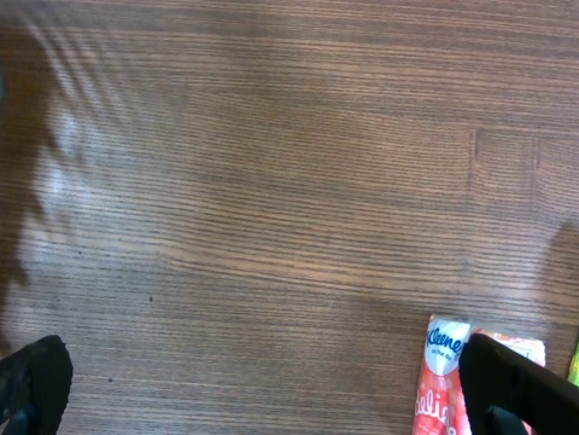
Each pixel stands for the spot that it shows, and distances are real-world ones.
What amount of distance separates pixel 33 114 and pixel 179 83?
83 millimetres

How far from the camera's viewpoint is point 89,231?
205 mm

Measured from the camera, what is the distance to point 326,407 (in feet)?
0.664

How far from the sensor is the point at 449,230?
22.0 centimetres

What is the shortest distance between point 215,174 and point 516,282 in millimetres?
175

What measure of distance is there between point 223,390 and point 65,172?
0.145 meters

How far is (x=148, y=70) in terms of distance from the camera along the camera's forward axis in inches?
8.63

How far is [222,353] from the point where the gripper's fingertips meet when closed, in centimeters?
11.7

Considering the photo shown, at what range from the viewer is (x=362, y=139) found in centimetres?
22.3

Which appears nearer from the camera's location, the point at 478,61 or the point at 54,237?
the point at 54,237

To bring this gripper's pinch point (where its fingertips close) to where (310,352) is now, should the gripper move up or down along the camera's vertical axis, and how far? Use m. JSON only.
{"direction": "down", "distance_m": 0.036}

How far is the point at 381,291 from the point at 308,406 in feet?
0.232

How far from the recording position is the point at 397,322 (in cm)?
21.1

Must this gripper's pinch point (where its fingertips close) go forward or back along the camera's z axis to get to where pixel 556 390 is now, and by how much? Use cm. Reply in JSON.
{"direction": "back", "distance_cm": 2.6}

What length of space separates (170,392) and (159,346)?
0.024m

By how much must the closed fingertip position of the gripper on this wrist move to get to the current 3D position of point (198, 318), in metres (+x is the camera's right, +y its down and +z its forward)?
(-0.042, 0.019, 0.108)

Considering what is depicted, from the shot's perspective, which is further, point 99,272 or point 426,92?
point 426,92

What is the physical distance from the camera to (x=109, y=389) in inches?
7.68

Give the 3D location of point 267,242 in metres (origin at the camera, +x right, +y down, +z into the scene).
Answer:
(-0.012, 0.013, 0.211)

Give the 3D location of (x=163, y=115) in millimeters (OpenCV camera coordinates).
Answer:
(-71, -57, 216)

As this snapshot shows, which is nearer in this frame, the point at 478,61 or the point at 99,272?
the point at 99,272

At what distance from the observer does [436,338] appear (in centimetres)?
19.0

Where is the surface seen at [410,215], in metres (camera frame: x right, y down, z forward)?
(0.066, -0.001, 0.220)

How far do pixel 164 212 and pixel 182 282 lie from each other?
0.128 ft

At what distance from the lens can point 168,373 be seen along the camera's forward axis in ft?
0.651
